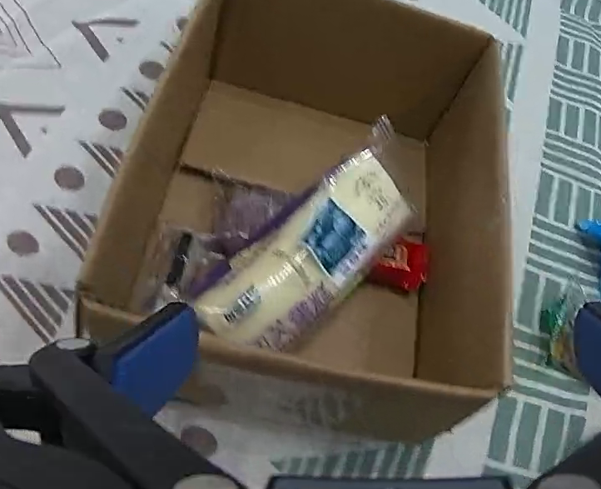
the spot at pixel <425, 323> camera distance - 0.300 meters.
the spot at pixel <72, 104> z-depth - 0.337 meters.
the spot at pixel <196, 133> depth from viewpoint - 0.336 meters.
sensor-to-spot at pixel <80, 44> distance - 0.359 meters.
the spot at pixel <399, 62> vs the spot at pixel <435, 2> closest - The spot at pixel <399, 62>.
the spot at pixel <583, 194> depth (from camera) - 0.386 meters.
